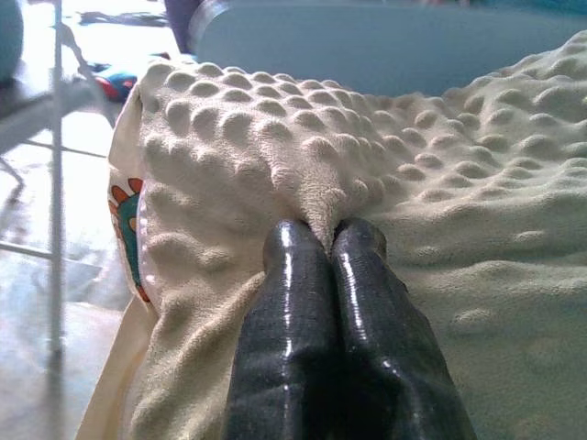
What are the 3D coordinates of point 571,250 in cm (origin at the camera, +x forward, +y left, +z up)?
(10.5, -7.8, -0.8)

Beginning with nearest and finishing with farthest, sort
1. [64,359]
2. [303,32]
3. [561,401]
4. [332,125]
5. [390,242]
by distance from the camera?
[561,401]
[390,242]
[332,125]
[303,32]
[64,359]

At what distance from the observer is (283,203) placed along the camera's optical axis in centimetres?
10.7

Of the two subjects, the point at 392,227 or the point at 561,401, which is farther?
the point at 392,227

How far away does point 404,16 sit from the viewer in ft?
0.877

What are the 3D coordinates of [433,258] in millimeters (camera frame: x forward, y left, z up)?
(106, -39, -10)

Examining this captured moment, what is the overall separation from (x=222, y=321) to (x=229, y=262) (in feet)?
0.069

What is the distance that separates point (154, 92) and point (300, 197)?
4.37 inches

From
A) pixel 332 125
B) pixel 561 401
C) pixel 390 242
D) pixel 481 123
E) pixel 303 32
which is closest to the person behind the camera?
pixel 561 401

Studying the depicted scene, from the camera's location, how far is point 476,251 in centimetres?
10.6

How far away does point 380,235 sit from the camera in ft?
0.292

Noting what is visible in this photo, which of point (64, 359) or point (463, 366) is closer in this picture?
point (463, 366)

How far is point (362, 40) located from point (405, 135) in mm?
129

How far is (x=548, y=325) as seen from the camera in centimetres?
9.0

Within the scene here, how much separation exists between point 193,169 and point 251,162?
0.025m

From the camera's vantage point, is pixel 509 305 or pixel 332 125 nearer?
pixel 509 305

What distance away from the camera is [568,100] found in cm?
17.3

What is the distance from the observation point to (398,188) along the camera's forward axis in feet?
0.456

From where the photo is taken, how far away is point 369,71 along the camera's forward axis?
287mm

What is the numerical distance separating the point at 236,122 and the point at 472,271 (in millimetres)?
92

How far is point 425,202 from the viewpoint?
13.0cm

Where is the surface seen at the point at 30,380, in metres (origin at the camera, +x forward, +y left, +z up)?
(0.692, 0.499, -0.295)

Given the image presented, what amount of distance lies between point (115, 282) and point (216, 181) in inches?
33.30
